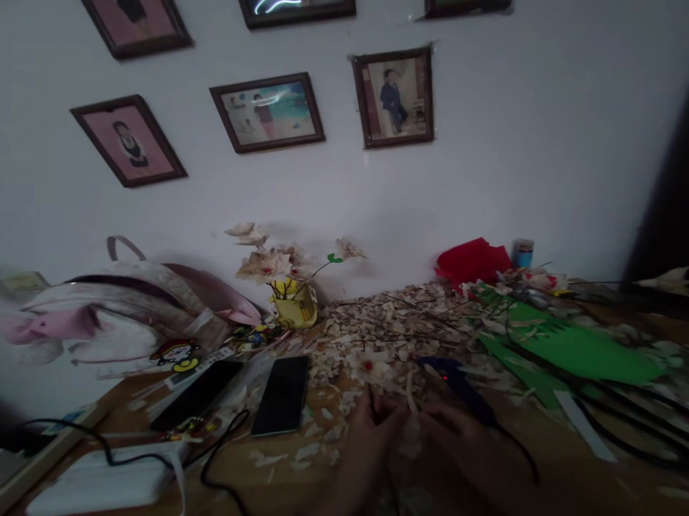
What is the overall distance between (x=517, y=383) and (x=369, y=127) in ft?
2.269

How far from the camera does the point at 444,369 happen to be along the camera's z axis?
0.335 metres

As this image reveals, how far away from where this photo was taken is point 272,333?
21.51 inches

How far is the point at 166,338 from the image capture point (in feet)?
1.508

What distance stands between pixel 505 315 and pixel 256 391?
0.539 m

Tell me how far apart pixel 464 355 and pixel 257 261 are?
0.437 metres

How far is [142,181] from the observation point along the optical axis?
0.546 metres

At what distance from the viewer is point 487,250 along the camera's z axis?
0.602m

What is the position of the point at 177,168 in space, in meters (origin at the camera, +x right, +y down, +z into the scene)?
(-0.382, -0.274, 0.534)

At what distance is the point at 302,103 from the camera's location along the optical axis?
1.507 ft

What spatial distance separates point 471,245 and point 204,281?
748 millimetres

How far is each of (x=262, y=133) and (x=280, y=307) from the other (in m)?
0.527

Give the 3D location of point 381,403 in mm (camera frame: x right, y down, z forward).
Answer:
(49, 250, 291)

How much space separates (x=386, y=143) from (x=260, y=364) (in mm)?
690

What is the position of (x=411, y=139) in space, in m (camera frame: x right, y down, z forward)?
(0.150, -0.349, 0.485)

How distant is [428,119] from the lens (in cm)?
46.3

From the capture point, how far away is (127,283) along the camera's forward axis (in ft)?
1.809

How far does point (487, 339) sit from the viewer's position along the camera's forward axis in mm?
438
